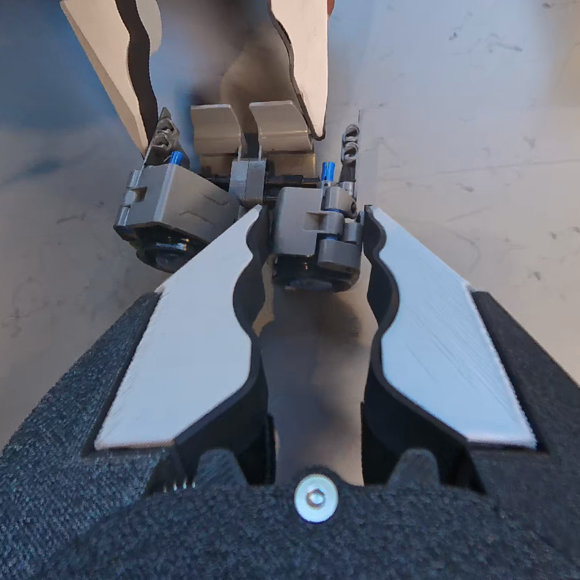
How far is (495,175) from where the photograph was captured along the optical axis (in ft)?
0.54

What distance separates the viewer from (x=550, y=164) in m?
0.16

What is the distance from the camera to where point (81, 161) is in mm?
205

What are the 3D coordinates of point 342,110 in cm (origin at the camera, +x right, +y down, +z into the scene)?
(2.7, -9.1, 18.5)

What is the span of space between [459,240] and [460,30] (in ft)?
0.38

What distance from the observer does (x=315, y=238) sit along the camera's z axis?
127mm

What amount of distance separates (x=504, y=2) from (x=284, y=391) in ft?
0.74

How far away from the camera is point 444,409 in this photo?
0.222 feet

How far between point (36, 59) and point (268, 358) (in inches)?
8.66

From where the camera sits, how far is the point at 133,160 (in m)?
0.20

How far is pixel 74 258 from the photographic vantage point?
19.5cm

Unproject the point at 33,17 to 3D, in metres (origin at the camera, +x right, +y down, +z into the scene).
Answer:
(-0.154, -0.166, 0.230)

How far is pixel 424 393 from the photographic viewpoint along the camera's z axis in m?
0.07

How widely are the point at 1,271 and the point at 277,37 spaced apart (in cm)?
18.4

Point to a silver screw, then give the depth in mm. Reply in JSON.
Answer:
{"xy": [314, 498], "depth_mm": 58}
